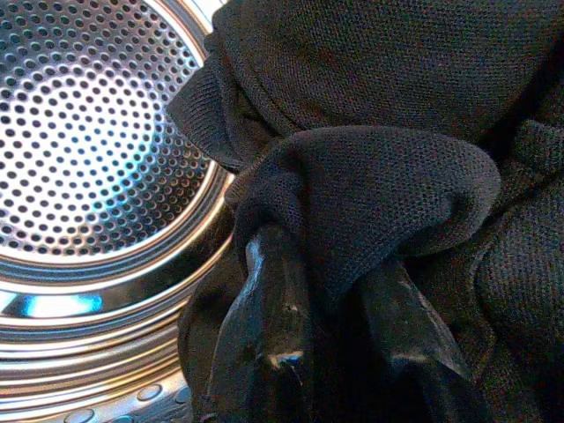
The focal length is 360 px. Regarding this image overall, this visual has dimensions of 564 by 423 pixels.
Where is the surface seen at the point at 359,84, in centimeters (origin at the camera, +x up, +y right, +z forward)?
(3.0, 1.8, 8.7)

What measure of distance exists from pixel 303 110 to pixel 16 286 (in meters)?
0.411

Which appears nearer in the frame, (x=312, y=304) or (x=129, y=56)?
(x=312, y=304)

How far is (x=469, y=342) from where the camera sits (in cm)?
7.4

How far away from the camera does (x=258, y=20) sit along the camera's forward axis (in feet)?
0.345

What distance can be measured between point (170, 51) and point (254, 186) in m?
0.411

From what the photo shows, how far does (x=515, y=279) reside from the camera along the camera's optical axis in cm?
6.7

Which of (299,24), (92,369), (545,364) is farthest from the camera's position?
(92,369)

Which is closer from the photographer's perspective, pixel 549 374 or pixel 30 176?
pixel 549 374

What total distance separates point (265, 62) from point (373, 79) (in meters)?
0.037

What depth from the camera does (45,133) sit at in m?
0.387

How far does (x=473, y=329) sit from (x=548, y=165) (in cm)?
3.7

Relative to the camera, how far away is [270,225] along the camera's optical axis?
3.20 inches

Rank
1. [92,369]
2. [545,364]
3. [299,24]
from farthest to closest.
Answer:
[92,369] → [299,24] → [545,364]

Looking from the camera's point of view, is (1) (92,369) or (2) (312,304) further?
(1) (92,369)

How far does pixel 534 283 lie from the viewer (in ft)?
0.213

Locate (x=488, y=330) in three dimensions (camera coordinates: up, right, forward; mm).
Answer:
(-24, 41, 72)

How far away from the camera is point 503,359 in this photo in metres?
0.070

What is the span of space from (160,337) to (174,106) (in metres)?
0.358

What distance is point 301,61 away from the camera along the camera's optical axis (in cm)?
9.6

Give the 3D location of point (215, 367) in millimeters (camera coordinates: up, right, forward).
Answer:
(-27, -12, 61)

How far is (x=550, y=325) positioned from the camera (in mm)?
65

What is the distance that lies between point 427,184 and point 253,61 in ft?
0.240
